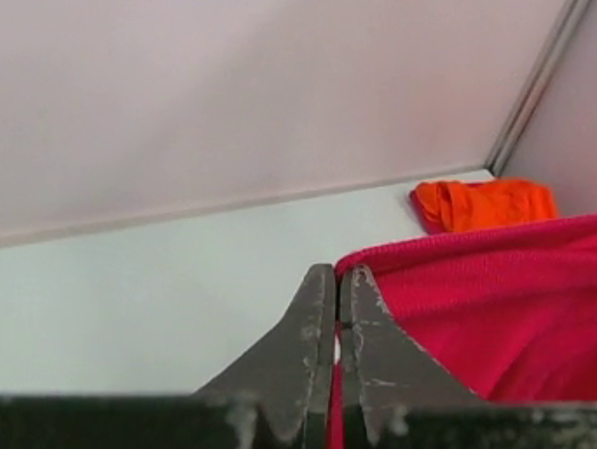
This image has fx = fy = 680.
Tell me which of the spot at pixel <60, 93> and the spot at pixel <423, 69> sits nearer to the lens.
A) the spot at pixel <60, 93>
B) the spot at pixel <423, 69>
=> A
Is the spot at pixel <287, 149> less than 46 cm out from the lens?
A) No
B) Yes
=> A
Is the separation between the spot at pixel <32, 20> and the camera under 50 cm?
A) Yes
B) No
=> B
Report the depth value at the spot at pixel <390, 117>.
A) 47.8 cm
B) 103.1 cm
=> B
I want to know how far the spot at pixel <550, 79> is from the camera.
A) 55.0 cm
B) 109.5 cm
C) 27.7 cm
D) 13.9 cm
=> B
